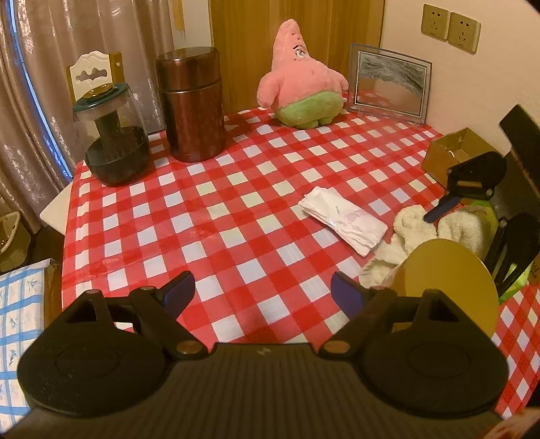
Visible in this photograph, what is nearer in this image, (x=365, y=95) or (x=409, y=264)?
(x=409, y=264)

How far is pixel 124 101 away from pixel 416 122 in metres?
0.658

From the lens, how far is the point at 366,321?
7.1 centimetres

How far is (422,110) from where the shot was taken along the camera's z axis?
512 millimetres

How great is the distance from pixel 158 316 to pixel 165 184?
359mm

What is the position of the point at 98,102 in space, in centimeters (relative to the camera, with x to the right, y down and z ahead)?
(-25.2, -16.9, 29.5)

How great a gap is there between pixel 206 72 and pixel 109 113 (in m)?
0.173

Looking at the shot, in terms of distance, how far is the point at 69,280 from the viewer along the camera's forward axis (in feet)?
0.879

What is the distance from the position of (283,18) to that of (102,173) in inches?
19.59

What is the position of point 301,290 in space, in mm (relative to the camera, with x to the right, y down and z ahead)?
(44, 88, 279)

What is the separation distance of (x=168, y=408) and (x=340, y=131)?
1.793 ft

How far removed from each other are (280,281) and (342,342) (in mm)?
229

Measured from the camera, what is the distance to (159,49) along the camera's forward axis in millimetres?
1009

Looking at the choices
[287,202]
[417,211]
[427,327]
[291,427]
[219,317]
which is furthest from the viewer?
[287,202]

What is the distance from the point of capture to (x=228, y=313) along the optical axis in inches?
10.16

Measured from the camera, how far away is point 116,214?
35.3 cm

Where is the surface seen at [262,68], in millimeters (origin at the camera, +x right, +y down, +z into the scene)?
(-2, -338, 517)

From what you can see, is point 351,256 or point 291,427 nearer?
point 291,427

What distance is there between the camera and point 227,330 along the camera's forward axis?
24.5 cm

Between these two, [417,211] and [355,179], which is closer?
[417,211]

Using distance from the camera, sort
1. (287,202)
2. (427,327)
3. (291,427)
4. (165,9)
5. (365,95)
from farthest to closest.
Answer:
(165,9), (365,95), (287,202), (427,327), (291,427)

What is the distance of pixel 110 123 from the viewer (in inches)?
13.59

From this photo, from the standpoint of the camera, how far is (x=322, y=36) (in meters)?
0.511
